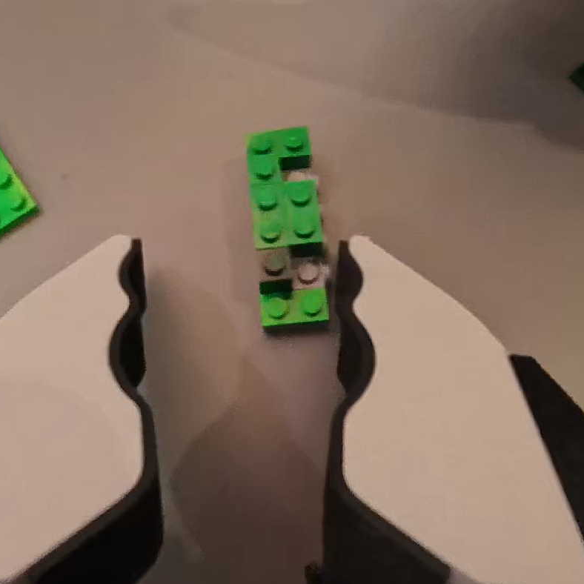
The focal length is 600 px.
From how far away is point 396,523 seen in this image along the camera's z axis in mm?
70

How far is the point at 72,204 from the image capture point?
156 millimetres

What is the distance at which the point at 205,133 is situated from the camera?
6.41 inches

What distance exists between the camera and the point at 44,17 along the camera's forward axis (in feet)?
0.565

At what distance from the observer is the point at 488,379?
0.091 m

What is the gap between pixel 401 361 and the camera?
0.093 metres

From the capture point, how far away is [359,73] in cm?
16.8

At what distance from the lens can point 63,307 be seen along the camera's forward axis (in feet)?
0.325
